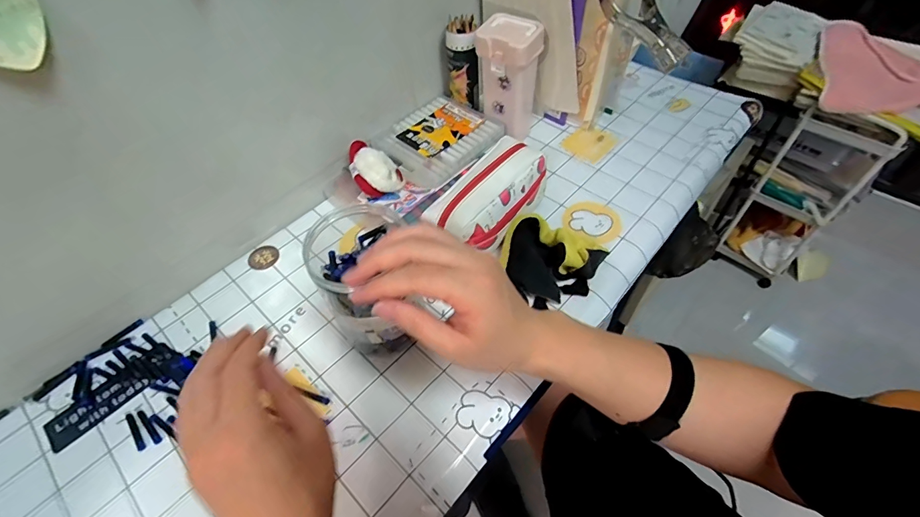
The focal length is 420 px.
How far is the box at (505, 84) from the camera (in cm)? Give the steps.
Endpoints: (524, 17), (507, 134)
Real span ~ 17.7 cm
Apparent span = sqrt((524 - 507)**2 + (134 - 17)**2) = 118 px
Distance = focal length * real span / apparent span = 420 * 17.7 / 118 = 63.0 cm
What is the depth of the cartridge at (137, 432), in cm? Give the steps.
Endpoints: (128, 413), (142, 450)
Real span ~ 4.2 cm
Apparent span = sqrt((142 - 128)**2 + (450 - 413)**2) = 40 px
Distance = focal length * real span / apparent span = 420 * 4.2 / 40 = 44.1 cm
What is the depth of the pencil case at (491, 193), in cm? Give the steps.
Endpoints: (538, 150), (453, 235)
Real span ~ 15.5 cm
Apparent span = sqrt((538 - 453)**2 + (235 - 150)**2) = 120 px
Distance = focal length * real span / apparent span = 420 * 15.5 / 120 = 54.2 cm
